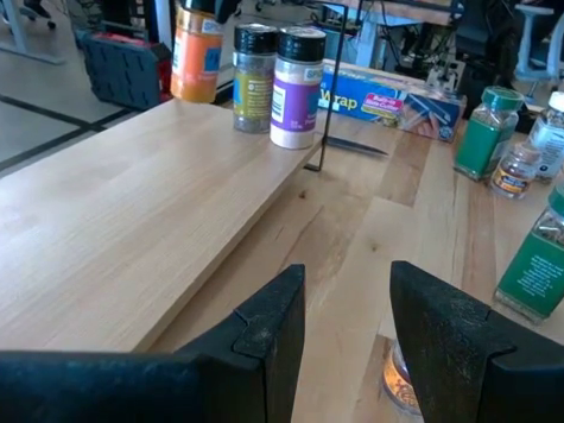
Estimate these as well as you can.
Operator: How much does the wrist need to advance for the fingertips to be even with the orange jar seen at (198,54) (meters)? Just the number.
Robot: 0.311
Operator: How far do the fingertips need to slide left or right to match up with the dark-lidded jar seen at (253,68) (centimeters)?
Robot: 6.7 left
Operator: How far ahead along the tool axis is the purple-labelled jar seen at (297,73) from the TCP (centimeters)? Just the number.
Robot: 28.8
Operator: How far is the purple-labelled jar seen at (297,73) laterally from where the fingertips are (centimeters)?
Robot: 2.2 left
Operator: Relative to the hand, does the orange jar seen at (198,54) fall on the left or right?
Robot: left
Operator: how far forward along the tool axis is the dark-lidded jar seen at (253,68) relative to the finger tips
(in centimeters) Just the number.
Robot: 31.2
